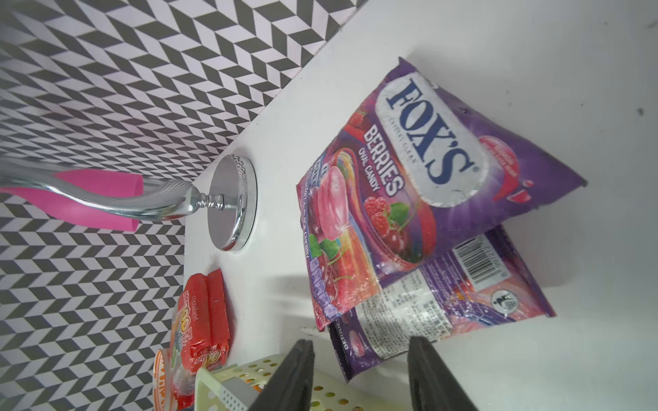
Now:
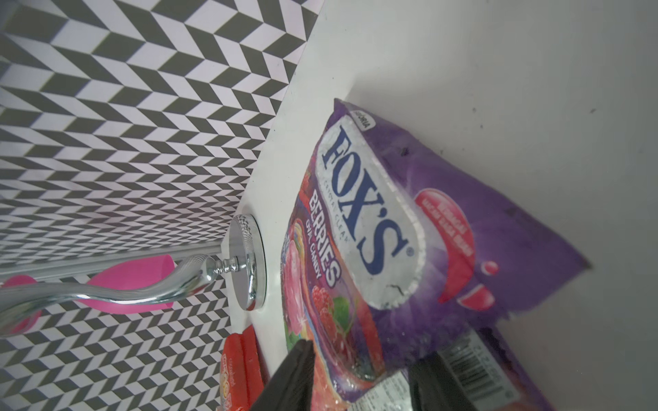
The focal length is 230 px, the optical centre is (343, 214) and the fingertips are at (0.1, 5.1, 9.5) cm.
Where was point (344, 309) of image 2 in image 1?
[403, 210]
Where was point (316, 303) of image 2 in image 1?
[368, 210]
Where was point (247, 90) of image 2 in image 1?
[285, 30]
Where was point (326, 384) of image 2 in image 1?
[367, 270]
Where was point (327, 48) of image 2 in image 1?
[378, 20]
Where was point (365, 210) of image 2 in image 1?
[437, 141]
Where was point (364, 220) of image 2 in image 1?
[435, 148]
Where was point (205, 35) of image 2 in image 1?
out of view
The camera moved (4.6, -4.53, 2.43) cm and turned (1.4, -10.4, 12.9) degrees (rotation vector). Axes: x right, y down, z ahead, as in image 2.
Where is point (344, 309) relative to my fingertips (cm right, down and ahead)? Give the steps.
In image 1: (403, 210)
Lens distortion: small
With the camera's turn undone = (403, 210) rotated by (-1.4, 10.4, -12.9) degrees = (448, 196)
Shift in y = 196 - 309 = -113 px
Pixels from centre = 196 - 214 = -18 px
Depth = (focal length × move down - pixels from centre × move ahead) / shift = (230 × (-4.53) - (-18) × 2.43) / (-113) = (-1041.9 - (-43.74)) / (-113) = -998.16 / (-113) = 8.8 cm
Right of the camera ≈ 0.0 cm
Down from the camera ≈ 3.4 cm
From the fingertips = (right, down, depth) - fingertips = (0.0, 3.4, 8.8) - (0.1, 5.1, 9.5) = (-0.1, -1.7, -0.7) cm
Is that point where the fingertips would close? no
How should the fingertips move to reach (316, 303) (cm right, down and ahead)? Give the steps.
In image 1: (368, 210)
Lens distortion: small
With the camera's turn undone = (368, 210) rotated by (-1.4, 10.4, -12.9) degrees = (410, 205)
Shift in y = 205 - 303 = -98 px
Pixels from centre = 205 - 214 = -9 px
Depth = (focal length × move down - pixels from centre × move ahead) / shift = (230 × (-4.53) - (-9) × 2.43) / (-98) = (-1041.9 - (-21.87)) / (-98) = -1020.03 / (-98) = 10.4 cm
Right of the camera ≈ -1.3 cm
Down from the camera ≈ 3.7 cm
From the fingertips = (right, down, depth) - fingertips = (-1.3, 3.7, 10.4) - (0.1, 5.1, 9.5) = (-1.4, -1.4, 0.9) cm
Is that point where the fingertips would close? maybe
